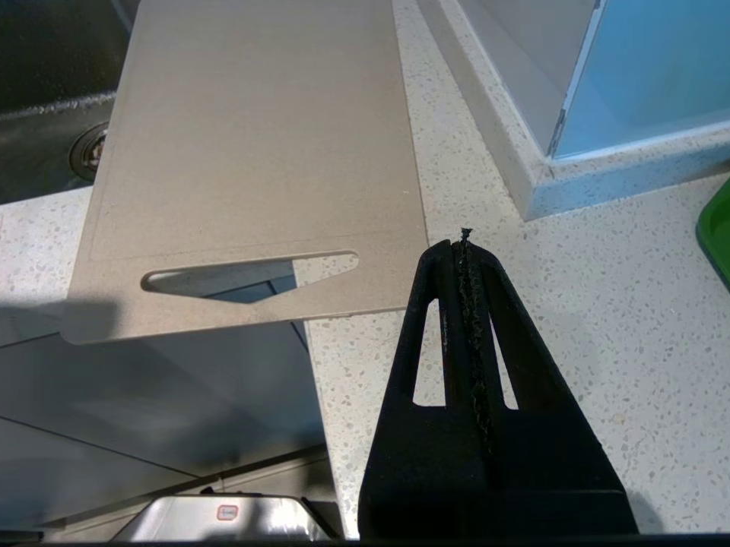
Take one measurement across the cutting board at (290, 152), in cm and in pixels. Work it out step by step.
Real size ~ 26.0 cm
Opposite edges: (97, 173), (411, 140)
Size in pixels = sqrt((411 - 97)**2 + (173 - 140)**2) = 316 px
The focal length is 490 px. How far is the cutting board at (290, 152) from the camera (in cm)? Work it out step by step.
Distance = focal length * real size / size in pixels = 490 * 26.0 / 316 = 40.3 cm
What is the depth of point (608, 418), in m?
0.304
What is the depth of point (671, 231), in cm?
37.2
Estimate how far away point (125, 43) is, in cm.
68.6
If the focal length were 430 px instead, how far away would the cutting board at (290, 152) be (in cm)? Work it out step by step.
Distance = focal length * real size / size in pixels = 430 * 26.0 / 316 = 35.4 cm
